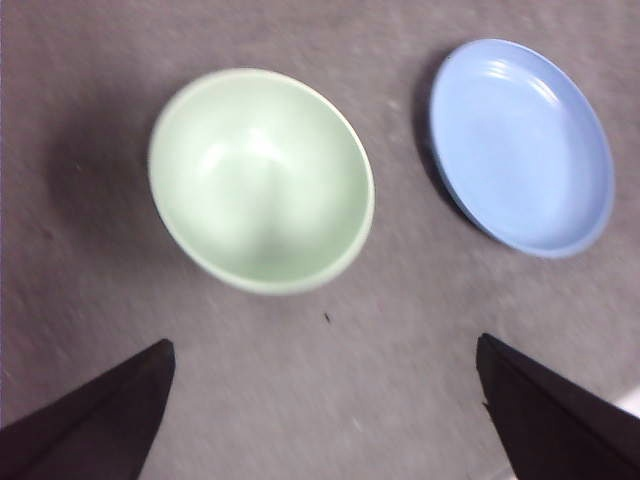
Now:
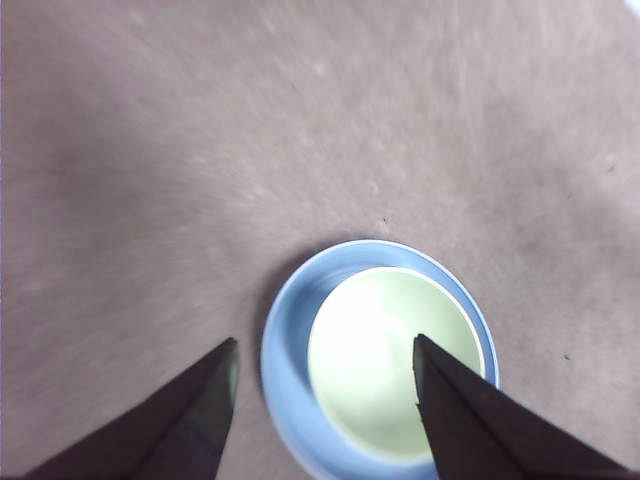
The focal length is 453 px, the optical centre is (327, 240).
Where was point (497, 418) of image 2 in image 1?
on the gripper
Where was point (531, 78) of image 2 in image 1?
out of view
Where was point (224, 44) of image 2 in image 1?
out of view
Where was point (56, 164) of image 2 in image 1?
out of view
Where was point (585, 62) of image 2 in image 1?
out of view
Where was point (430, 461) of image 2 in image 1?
[542, 244]
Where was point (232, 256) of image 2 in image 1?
[411, 30]
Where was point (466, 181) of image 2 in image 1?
[605, 53]
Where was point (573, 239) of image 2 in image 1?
out of view
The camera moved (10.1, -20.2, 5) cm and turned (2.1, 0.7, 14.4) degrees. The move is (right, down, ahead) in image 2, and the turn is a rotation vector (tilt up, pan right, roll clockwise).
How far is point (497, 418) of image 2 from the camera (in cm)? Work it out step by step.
Same point in image 1: it moves with the camera, so can't triangulate
Depth ≈ 8.0 cm
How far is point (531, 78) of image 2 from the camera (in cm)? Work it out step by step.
Same point in image 1: out of view, so can't triangulate
Depth ≈ 56.4 cm
